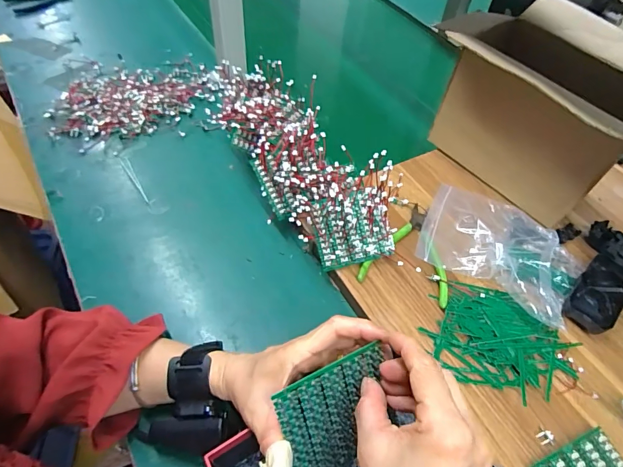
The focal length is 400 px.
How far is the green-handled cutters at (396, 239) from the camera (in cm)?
48.7
